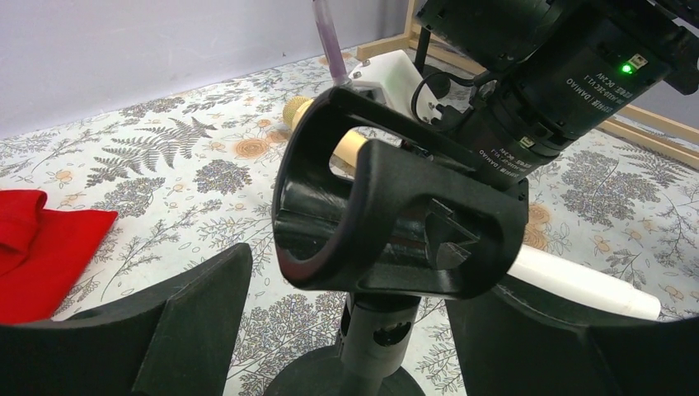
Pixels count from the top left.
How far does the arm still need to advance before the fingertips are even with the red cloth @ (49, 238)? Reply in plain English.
Still 7.9 cm.
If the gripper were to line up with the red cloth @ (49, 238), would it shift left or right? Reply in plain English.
I'm going with left.
